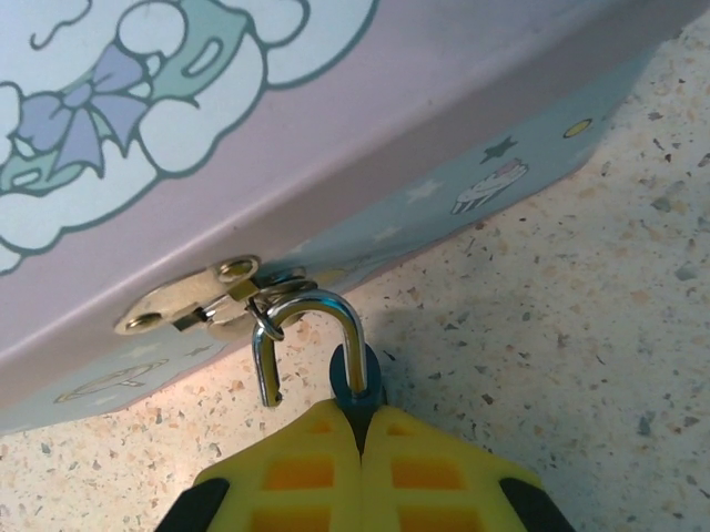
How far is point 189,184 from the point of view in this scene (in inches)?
2.06

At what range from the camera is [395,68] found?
5.0 centimetres

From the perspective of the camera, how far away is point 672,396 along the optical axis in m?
0.098

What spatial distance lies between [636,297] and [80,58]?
0.392ft

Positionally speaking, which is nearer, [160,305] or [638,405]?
[160,305]

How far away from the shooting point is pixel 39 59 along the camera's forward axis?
0.204 feet

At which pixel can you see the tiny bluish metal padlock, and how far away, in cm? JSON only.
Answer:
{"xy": [357, 380], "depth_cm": 9.1}

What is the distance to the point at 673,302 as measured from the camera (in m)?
0.101

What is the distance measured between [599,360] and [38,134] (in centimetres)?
11.9

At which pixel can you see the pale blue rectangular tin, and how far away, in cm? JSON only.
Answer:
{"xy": [334, 133], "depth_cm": 4.9}

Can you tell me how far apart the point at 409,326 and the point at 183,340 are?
2.25 inches

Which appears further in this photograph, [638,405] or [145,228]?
[638,405]

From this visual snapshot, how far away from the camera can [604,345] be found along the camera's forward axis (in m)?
0.103

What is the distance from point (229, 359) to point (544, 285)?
9.0 centimetres

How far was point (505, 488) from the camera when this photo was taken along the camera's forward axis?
0.061m

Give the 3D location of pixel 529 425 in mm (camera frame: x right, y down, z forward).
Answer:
(42, 38, 105)

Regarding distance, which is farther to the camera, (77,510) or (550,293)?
(77,510)

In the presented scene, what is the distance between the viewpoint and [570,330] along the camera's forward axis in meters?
0.106

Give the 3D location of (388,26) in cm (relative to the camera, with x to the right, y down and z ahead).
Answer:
(0.4, -2.8, 5.0)
